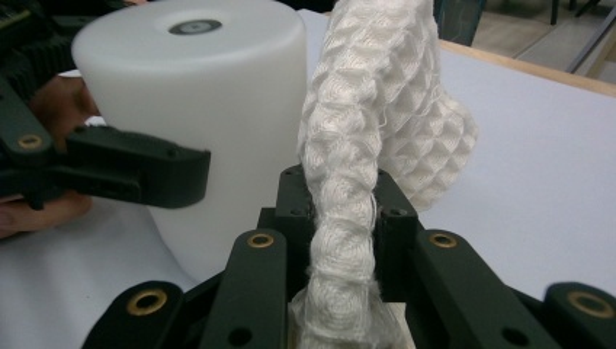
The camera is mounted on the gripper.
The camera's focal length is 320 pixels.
- How far into the scene is pixel (317, 227), counting from the camera, in cm? Format: JSON
- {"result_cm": 7.9}
- What is the distance between the camera and pixel (215, 70), in cm? Format: JSON
- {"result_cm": 10.4}
- What depth would a depth sensor at the camera report for pixel (590, 64), in cm? Format: JSON
- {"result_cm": 137.6}
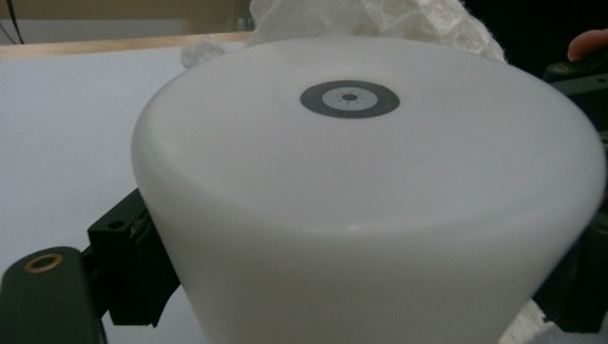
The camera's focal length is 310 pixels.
- How far into the scene is pixel (83, 155), counting from the camera, in cm? Format: JSON
- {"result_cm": 21.4}
- What is the distance between the camera and pixel (162, 55), in cm? Format: JSON
- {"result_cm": 37.3}
- What depth would a depth sensor at the camera report for pixel (15, 172), in cm? Format: JSON
- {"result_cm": 19.0}
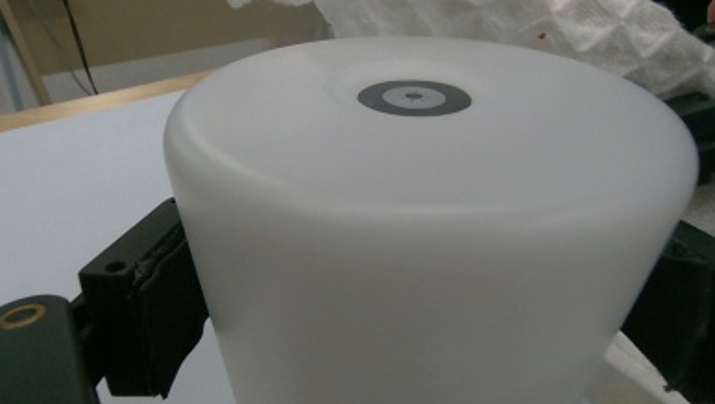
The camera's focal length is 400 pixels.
- How far into the scene is pixel (36, 286), counting from the camera, in cm? Format: JSON
- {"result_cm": 19.2}
- What is the distance between the camera and pixel (72, 6), in cm? Format: JSON
- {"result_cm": 123.0}
- What depth would a depth sensor at the camera report for pixel (106, 34), in cm? Format: JSON
- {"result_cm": 132.1}
